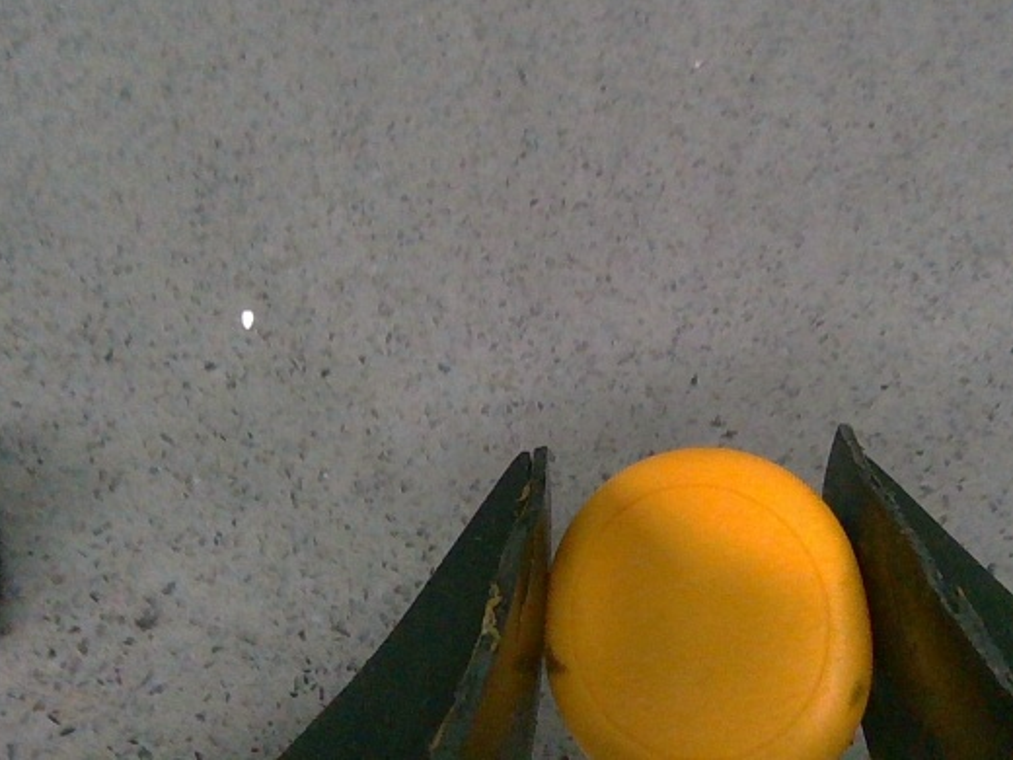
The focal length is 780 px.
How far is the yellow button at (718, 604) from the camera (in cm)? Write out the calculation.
Real size ≈ 3.3 cm
Opposite edges: (548, 604), (865, 604)
Size in pixels = 865 - 548 = 317 px
Depth = focal length · real size / size in pixels = 780 · 3.3 / 317 = 8.1 cm
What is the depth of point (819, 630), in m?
0.077
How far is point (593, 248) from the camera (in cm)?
24.0
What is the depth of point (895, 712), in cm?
7.7
